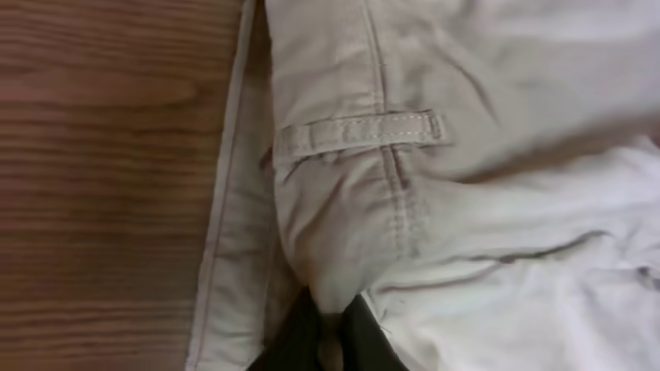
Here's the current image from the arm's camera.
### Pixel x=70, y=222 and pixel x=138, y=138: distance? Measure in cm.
5.8

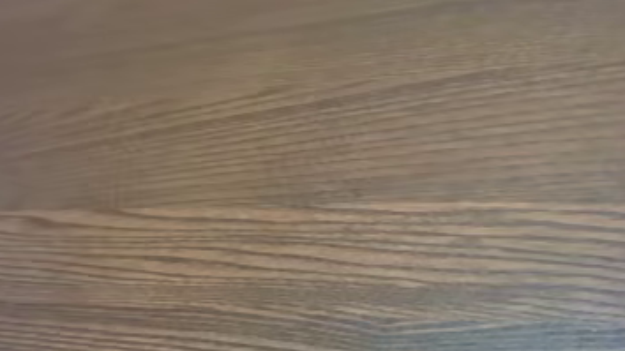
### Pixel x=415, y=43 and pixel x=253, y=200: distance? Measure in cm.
17.8

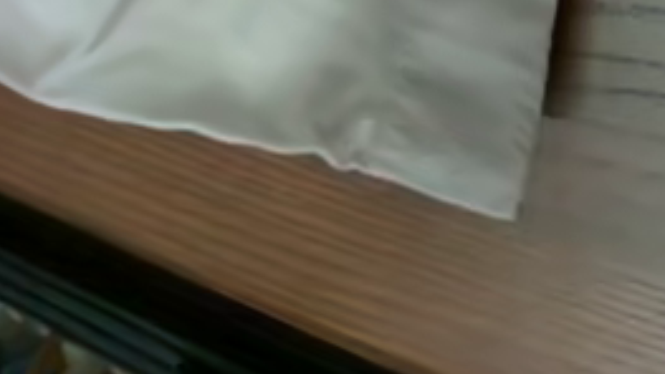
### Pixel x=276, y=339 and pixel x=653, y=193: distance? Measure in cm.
15.2

